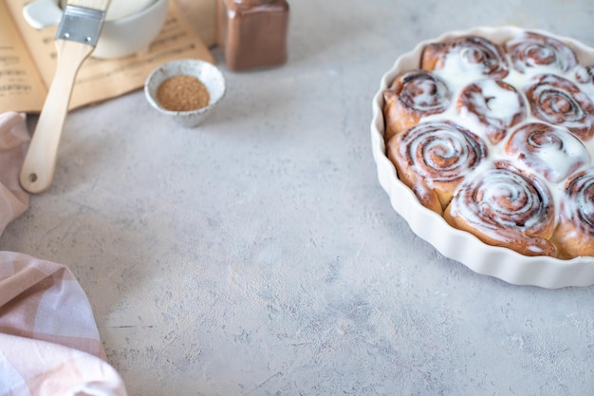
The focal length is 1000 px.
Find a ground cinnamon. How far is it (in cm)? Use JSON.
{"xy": [182, 93], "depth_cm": 87.7}
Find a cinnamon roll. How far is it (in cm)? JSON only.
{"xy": [506, 210], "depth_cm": 74.9}
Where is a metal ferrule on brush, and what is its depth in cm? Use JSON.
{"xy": [81, 25], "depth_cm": 85.4}
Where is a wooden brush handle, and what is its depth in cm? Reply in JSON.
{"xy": [51, 118], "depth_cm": 84.0}
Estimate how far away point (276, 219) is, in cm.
82.5
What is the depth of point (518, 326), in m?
0.770
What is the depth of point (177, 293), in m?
0.779
